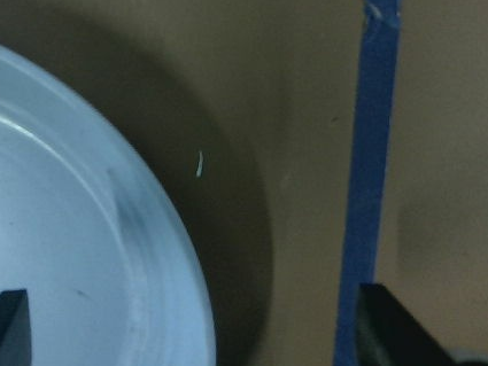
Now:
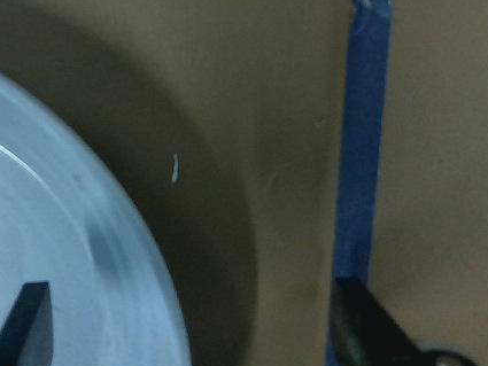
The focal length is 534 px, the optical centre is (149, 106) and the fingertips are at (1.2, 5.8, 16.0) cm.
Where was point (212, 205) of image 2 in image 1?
[234, 198]
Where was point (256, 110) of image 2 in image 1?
[276, 110]
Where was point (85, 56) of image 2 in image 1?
[120, 60]
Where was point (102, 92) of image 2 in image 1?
[135, 93]
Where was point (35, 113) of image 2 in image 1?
[81, 109]
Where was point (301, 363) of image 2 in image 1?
[312, 347]
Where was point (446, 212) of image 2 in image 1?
[447, 206]
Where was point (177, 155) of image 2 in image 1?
[202, 151]
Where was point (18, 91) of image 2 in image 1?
[67, 89]
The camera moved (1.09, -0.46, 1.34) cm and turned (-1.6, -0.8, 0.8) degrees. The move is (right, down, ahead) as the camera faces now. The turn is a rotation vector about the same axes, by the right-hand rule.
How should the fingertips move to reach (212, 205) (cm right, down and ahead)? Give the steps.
In image 1: (234, 198)
Lens distortion: small
With the camera's turn undone = (234, 198) rotated by (1.6, 0.8, -0.8) degrees = (242, 182)
Parallax in x = 242 - 212 = 30 px
Pixels from centre = 242 - 149 = 93 px
Depth = (focal length × move right - pixels from centre × move ahead) / parallax = (534 × 1.09 - 93 × 1.34) / 30 = (582.06 - 124.62) / 30 = 457.44 / 30 = 15.2 cm
Right of the camera = (x - centre x) × depth / focal length = (212 - 149) × 15.2 / 534 = 1.8 cm
Down from the camera = (y - centre y) × depth / focal length = (205 - 106) × 15.2 / 534 = 2.8 cm
Offset = (right, down, depth) - fingertips = (1.8, 2.8, 15.2) - (1.2, 5.8, 16.0) = (0.6, -3.0, -0.8) cm
Between the fingers? no
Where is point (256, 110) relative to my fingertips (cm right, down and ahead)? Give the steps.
In image 1: (276, 110)
Lens distortion: small
With the camera's turn undone = (276, 110) rotated by (1.6, 0.8, -0.8) degrees = (284, 93)
Parallax in x = 284 - 256 = 28 px
Pixels from centre = 284 - 149 = 135 px
Depth = (focal length × move right - pixels from centre × move ahead) / parallax = (534 × 1.09 - 135 × 1.34) / 28 = (582.06 - 180.9) / 28 = 401.16 / 28 = 14.3 cm
Right of the camera = (x - centre x) × depth / focal length = (256 - 149) × 14.3 / 534 = 2.9 cm
Down from the camera = (y - centre y) × depth / focal length = (110 - 106) × 14.3 / 534 = 0.1 cm
Offset = (right, down, depth) - fingertips = (2.9, 0.1, 14.3) - (1.2, 5.8, 16.0) = (1.7, -5.7, -1.7) cm
Between the fingers? no
